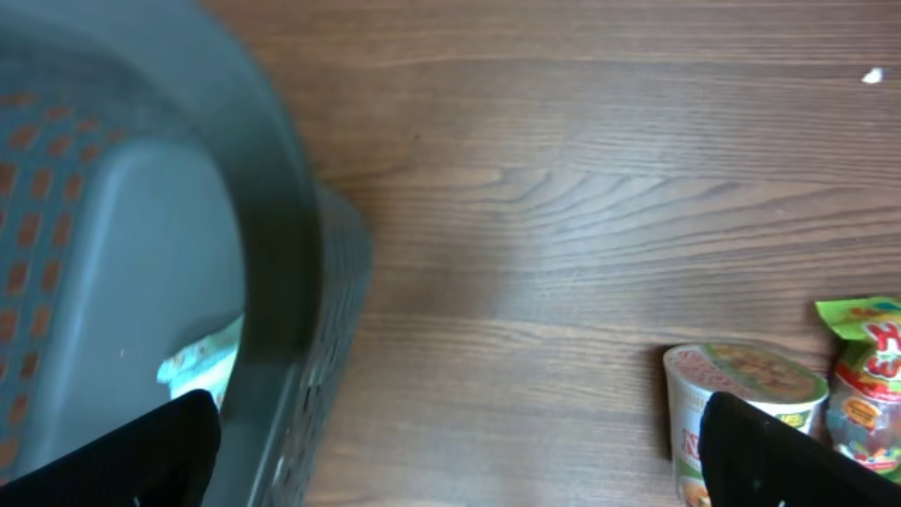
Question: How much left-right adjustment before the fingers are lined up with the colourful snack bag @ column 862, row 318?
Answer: I'd say 12.0 inches to the right.

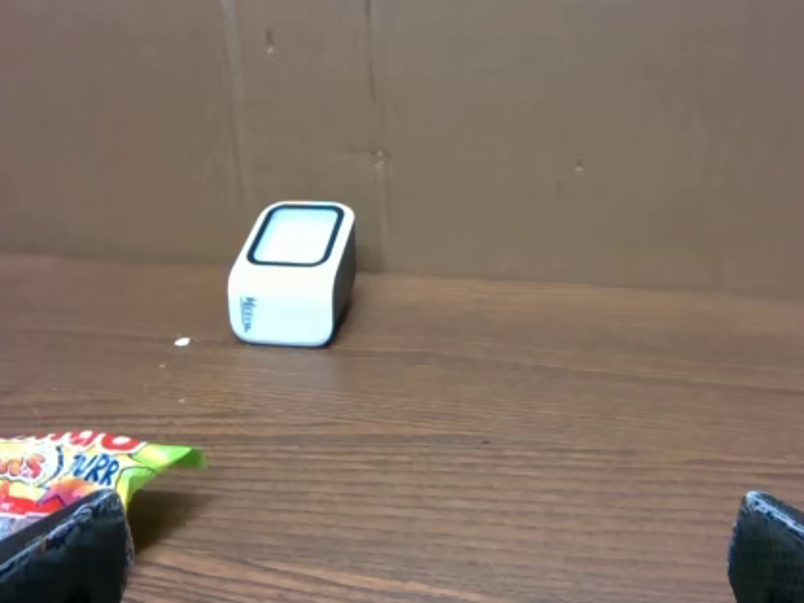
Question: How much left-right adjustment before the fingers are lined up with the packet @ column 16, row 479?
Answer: I'd say 8.2 inches to the left.

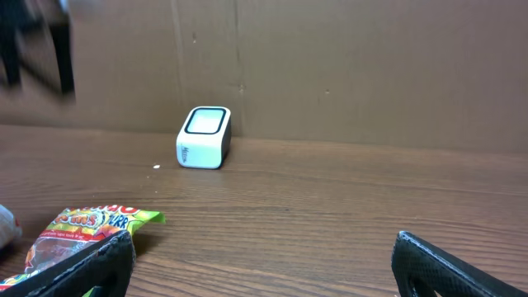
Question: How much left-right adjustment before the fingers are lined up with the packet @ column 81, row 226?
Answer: I'd say 8.3 inches to the left.

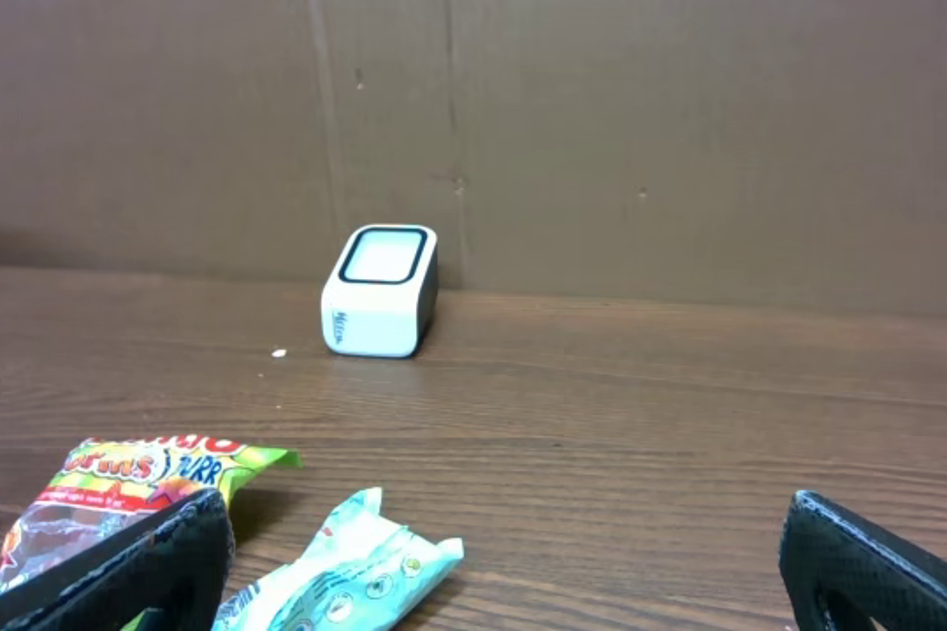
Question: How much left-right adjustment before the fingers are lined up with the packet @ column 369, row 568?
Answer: I'd say 2.4 inches to the left.

